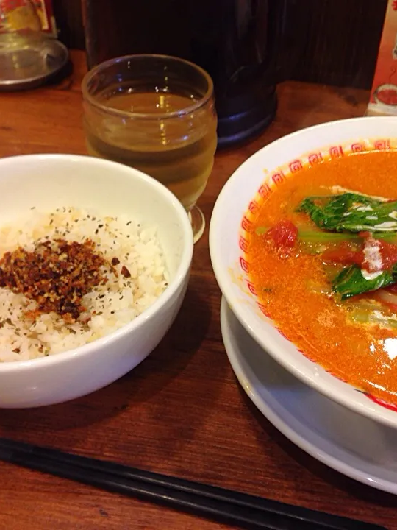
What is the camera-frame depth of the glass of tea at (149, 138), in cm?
37.3
